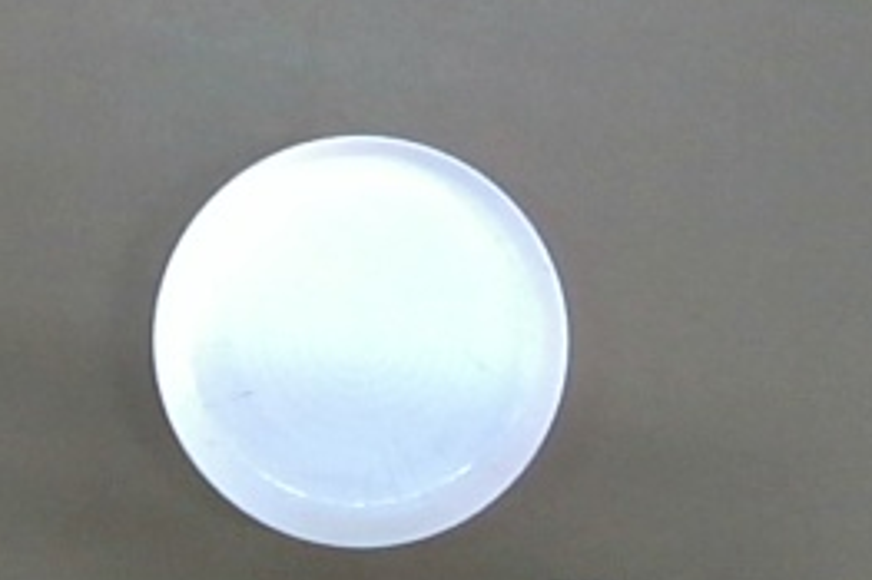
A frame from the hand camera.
Width of the white plate @ (359, 309) greater than 0.3 m? -> no
Tell me the distance between the camera and the white plate @ (359, 309). (in metres) Round it. -> 0.58 m
